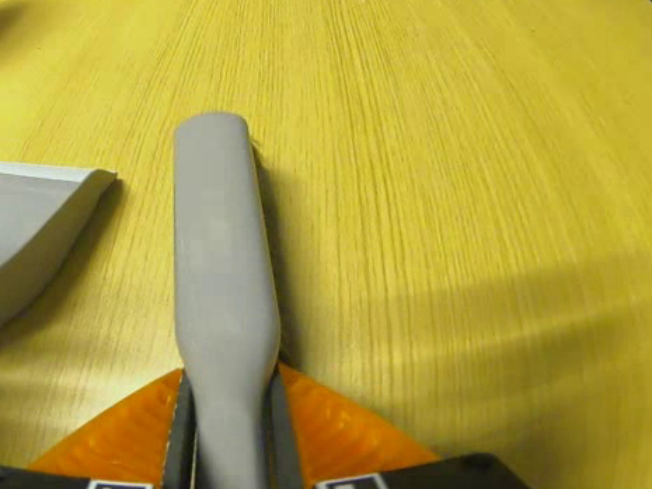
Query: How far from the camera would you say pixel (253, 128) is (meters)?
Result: Around 0.263 m.
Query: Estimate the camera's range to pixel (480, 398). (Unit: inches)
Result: 7.0 in from the camera.
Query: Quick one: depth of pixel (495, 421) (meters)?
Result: That's 0.171 m.
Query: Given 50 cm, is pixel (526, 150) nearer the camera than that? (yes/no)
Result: Yes
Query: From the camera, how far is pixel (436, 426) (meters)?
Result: About 0.170 m.
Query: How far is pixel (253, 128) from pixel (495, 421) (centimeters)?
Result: They're about 22.6 cm apart.
